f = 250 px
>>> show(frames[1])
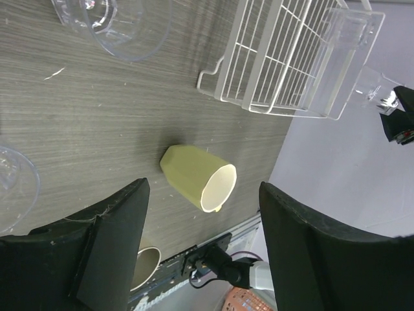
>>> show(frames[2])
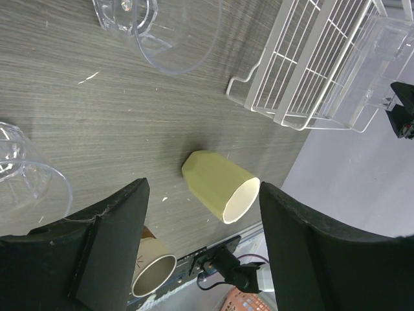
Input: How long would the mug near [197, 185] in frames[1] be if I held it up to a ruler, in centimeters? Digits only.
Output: 12.9
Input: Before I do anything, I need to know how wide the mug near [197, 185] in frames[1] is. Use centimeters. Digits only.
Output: 7.7
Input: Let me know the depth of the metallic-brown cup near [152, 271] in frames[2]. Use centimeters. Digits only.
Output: 40.2
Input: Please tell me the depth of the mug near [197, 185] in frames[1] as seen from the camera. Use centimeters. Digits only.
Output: 36.2
